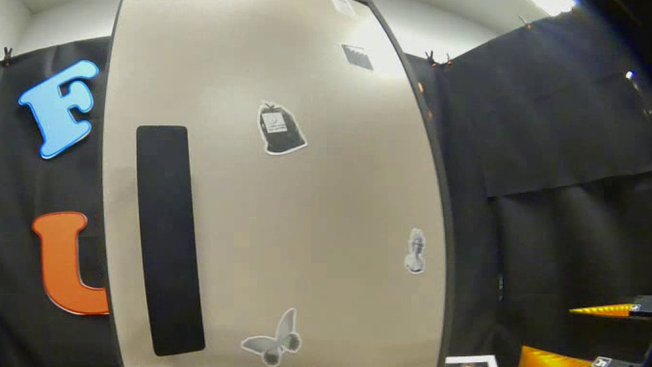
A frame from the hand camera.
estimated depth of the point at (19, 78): 21.1 inches
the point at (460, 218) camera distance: 39.0 inches
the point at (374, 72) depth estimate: 13.3 inches
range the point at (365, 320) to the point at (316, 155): 6.6 inches
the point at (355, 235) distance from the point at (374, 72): 8.4 inches
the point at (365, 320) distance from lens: 9.8 inches
